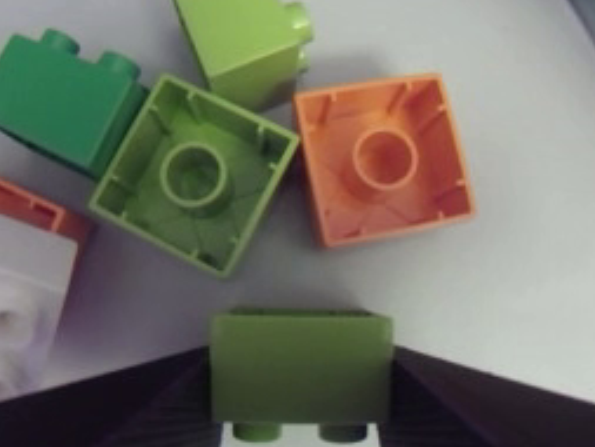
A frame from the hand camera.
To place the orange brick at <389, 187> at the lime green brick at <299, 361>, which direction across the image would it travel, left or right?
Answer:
left
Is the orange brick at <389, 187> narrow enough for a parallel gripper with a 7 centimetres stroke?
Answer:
yes
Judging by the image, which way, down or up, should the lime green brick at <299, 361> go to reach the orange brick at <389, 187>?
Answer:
up
